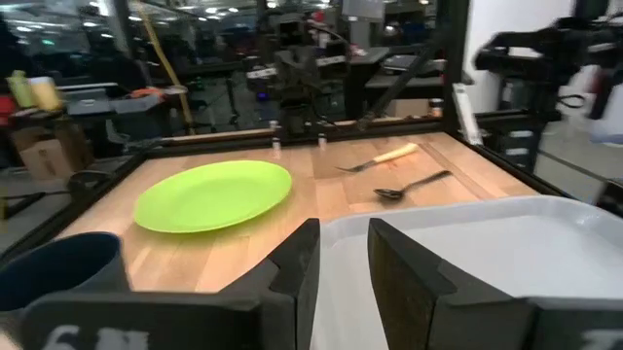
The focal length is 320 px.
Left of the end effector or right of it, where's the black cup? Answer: Left for the black cup.
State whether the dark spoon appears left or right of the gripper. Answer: Right, that's it.
